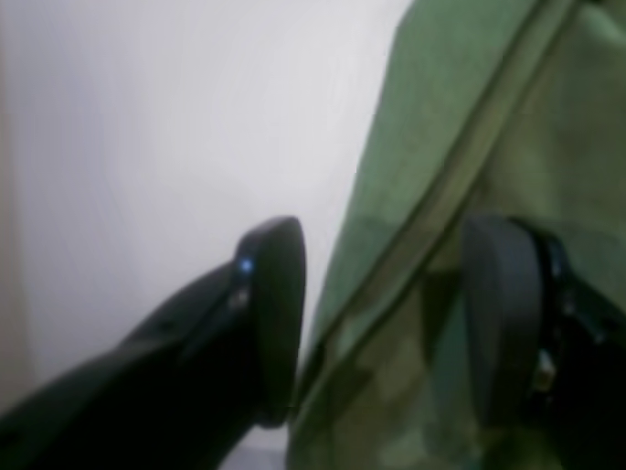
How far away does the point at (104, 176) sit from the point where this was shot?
196mm
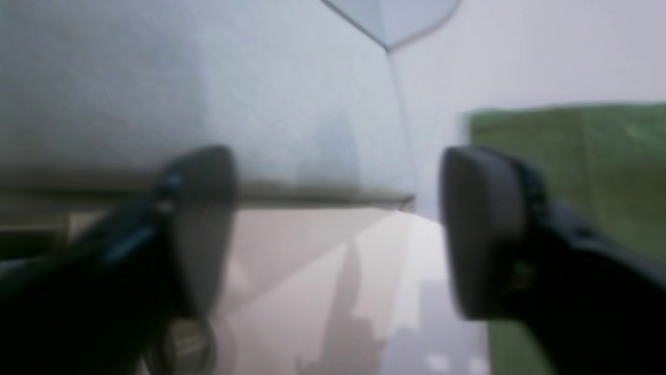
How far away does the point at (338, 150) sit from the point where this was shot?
192mm
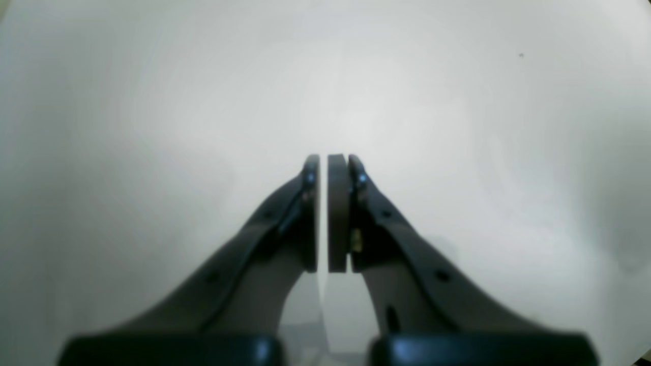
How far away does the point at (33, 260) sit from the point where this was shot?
162mm
